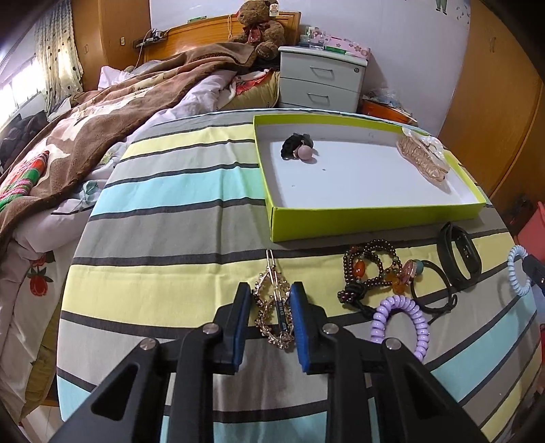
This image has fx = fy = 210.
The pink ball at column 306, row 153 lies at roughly 20.1 centimetres from the camera.
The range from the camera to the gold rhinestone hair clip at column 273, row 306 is 12.1 centimetres.
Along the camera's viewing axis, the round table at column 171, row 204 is 17.1 centimetres out.
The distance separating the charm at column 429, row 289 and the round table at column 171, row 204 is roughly 23.3 centimetres.
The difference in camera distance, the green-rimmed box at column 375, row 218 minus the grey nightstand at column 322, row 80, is -60.6 centimetres.
